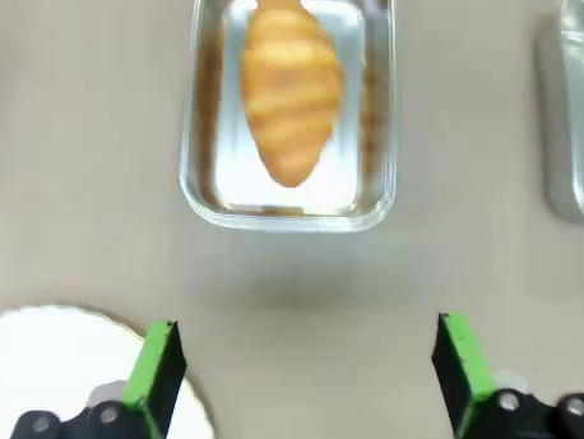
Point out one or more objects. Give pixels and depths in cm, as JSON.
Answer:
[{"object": "croissant", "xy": [288, 101], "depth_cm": 27.7}]

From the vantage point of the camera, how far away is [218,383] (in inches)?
12.44

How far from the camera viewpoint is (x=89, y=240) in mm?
313

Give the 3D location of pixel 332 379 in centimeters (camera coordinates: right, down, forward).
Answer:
(2.9, 11.7, 32.1)

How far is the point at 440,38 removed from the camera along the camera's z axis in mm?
328

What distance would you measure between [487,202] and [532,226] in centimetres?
4.6

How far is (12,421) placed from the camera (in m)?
0.299

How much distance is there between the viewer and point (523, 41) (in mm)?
332

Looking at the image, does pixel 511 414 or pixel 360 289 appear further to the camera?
pixel 360 289

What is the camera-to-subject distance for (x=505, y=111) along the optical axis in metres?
0.330

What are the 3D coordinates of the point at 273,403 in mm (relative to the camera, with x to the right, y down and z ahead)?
(-13, 135, 318)

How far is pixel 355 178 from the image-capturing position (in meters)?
0.320

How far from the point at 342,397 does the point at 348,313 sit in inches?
2.54

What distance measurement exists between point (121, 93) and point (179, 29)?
0.065 m

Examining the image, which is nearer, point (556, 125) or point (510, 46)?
point (556, 125)

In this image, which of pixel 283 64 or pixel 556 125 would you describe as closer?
pixel 283 64

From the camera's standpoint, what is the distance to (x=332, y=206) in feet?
1.052

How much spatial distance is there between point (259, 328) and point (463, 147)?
0.201 metres
